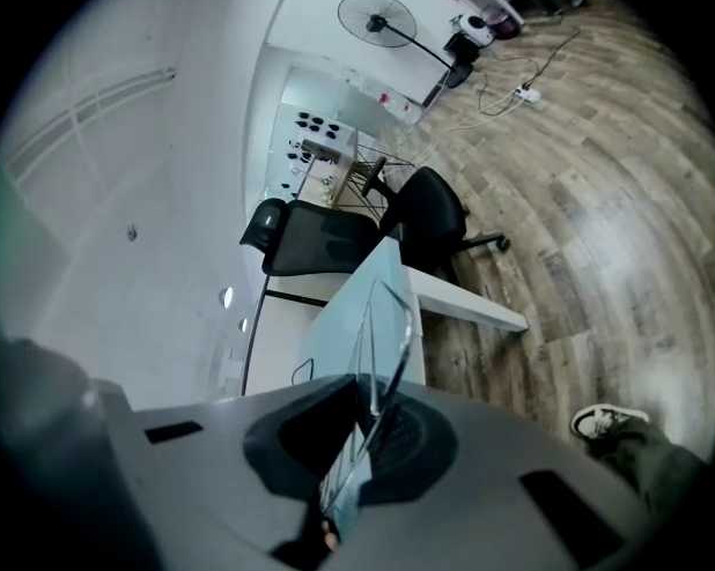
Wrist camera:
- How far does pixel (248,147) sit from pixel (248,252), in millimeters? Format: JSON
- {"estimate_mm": 2593}
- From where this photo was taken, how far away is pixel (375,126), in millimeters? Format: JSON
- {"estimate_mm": 3074}
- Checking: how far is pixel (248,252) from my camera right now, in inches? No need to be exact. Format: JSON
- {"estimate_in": 161}
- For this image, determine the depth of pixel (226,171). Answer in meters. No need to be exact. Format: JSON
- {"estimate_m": 2.19}
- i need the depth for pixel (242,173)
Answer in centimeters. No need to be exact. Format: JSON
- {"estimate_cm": 231}
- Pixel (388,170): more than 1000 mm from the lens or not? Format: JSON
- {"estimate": true}
